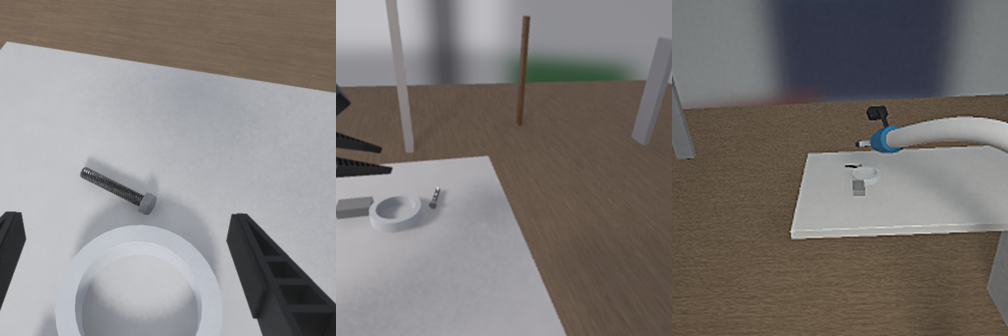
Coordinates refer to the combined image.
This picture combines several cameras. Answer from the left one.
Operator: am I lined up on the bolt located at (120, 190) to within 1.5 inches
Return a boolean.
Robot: false
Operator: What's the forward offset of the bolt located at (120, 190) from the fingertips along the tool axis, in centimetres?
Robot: about 13.1 centimetres
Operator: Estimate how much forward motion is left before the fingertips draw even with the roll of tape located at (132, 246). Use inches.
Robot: about 3.4 inches
